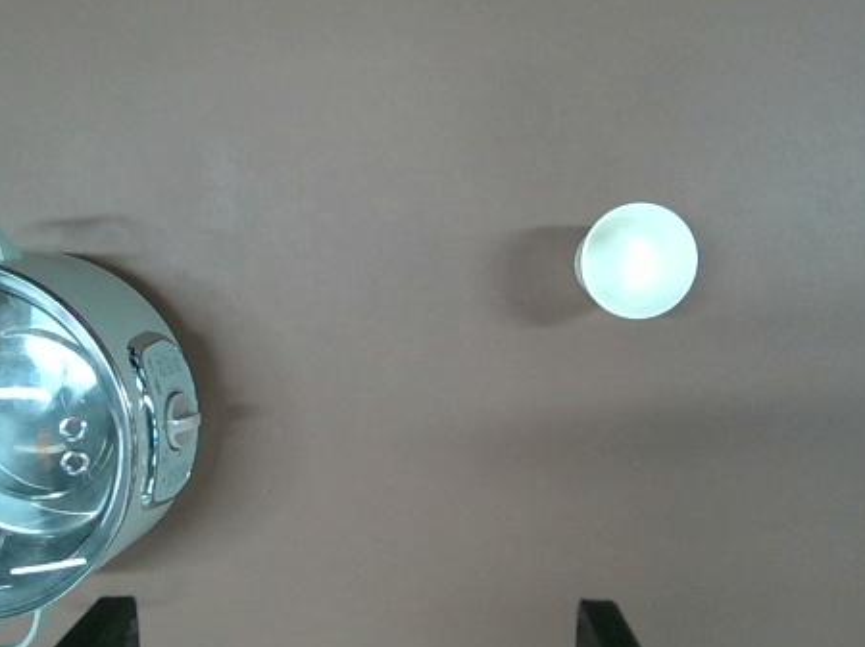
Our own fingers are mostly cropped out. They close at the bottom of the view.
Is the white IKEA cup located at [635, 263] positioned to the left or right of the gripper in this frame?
right
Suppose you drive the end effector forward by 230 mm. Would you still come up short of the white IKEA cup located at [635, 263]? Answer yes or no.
yes
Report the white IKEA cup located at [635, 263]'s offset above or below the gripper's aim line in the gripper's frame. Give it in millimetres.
up: 97 mm
